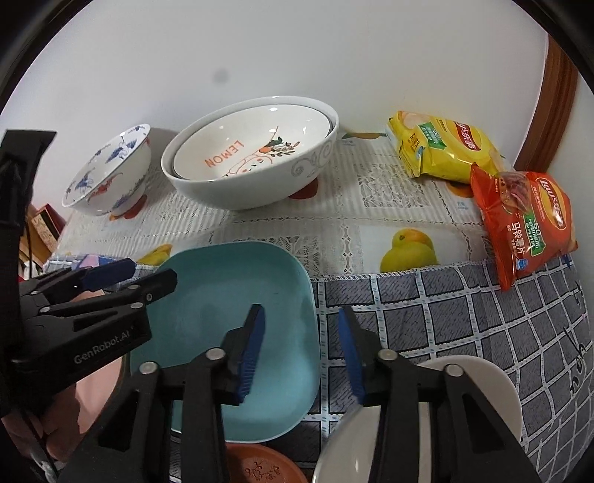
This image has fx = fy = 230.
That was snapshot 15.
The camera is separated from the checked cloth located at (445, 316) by 0.149 m.
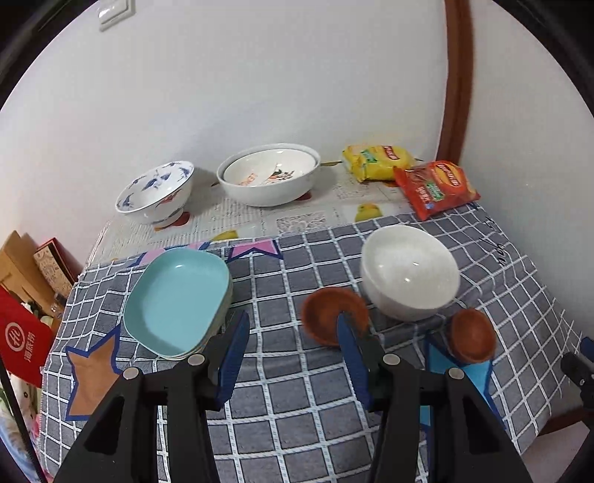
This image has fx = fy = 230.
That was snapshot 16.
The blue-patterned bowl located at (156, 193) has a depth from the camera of 0.441 m.
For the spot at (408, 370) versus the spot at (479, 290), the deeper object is the spot at (479, 290).
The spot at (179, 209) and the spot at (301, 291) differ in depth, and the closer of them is the spot at (301, 291).
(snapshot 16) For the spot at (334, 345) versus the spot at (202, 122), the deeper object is the spot at (202, 122).
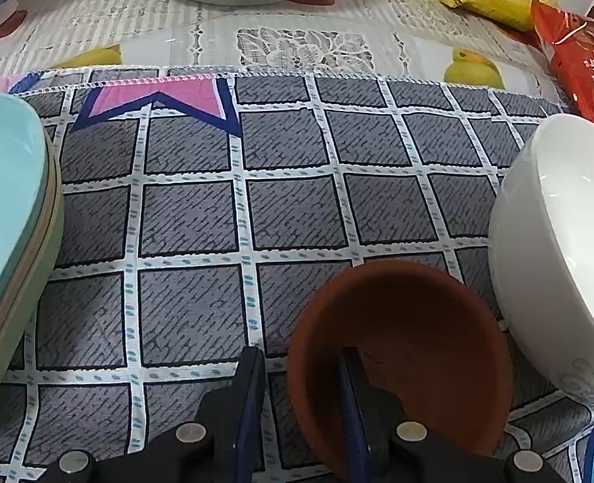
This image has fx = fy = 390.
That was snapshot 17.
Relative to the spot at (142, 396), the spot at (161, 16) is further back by 0.102 m.
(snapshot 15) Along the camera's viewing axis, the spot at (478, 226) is 0.196 m out.
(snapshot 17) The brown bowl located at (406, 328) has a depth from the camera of 0.121 m.
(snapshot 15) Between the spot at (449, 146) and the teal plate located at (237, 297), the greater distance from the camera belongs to the spot at (449, 146).
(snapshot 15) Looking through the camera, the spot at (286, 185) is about 0.187 m away.
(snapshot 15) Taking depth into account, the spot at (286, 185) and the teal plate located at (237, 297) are 0.099 m apart.
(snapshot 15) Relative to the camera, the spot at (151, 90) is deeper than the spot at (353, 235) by 0.035 m.
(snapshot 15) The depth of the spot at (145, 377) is 0.056 m.
